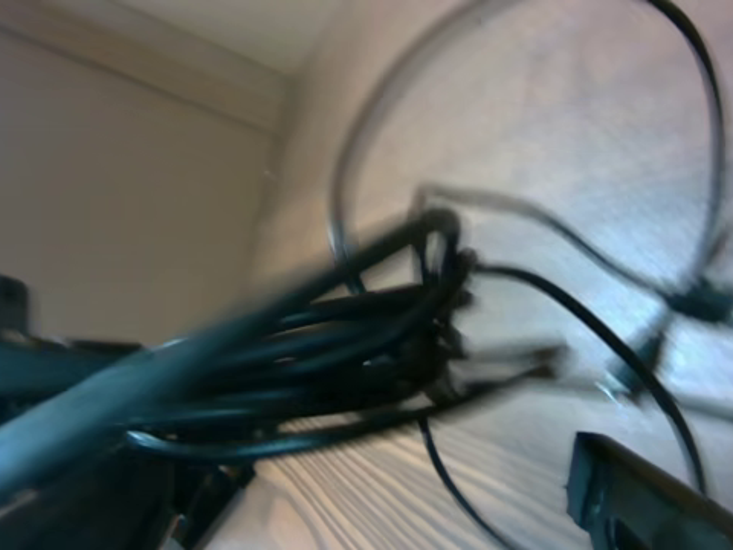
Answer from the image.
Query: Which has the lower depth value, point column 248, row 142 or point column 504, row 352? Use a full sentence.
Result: Between point column 248, row 142 and point column 504, row 352, the lens is nearest to point column 504, row 352.
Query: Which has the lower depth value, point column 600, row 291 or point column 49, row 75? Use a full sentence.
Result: Between point column 600, row 291 and point column 49, row 75, the lens is nearest to point column 600, row 291.
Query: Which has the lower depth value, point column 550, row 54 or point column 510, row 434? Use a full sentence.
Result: Between point column 550, row 54 and point column 510, row 434, the lens is nearest to point column 510, row 434.
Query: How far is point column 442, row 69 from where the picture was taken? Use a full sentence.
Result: Point column 442, row 69 lies at roughly 0.386 metres from the camera.
